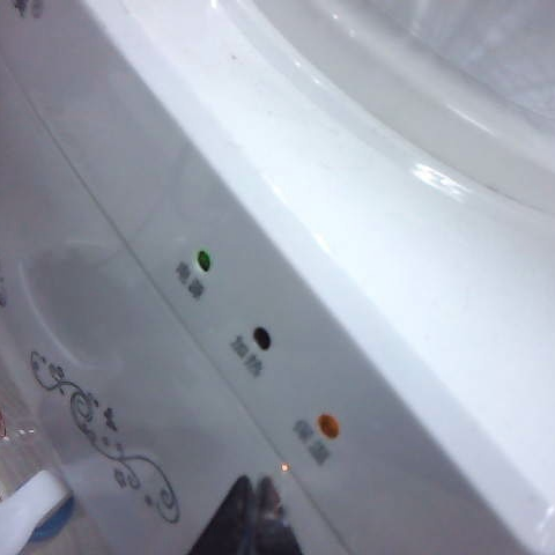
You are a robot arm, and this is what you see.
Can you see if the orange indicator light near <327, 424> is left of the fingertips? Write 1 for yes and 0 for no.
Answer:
0
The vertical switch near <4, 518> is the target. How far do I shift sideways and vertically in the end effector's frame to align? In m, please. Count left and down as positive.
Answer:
0.098, 0.091
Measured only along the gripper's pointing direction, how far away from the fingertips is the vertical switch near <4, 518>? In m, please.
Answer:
0.051
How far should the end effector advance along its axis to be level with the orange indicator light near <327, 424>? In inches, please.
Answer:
0.6
